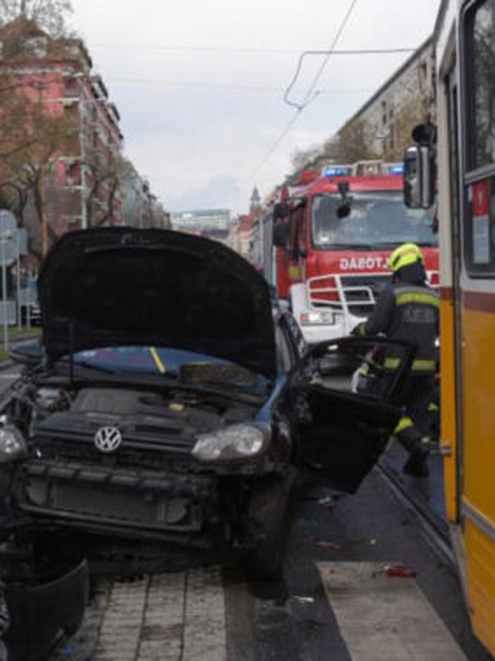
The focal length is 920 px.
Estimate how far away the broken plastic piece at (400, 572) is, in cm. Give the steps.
Opposite edges: (384, 570), (416, 572)
Real span ~ 19.1 cm
Span in the image = sqrt((416 - 384)**2 + (572 - 570)**2) = 32 px
Depth = focal length * real span / span in the image = 920 * 19.1 / 32 = 549.1 cm
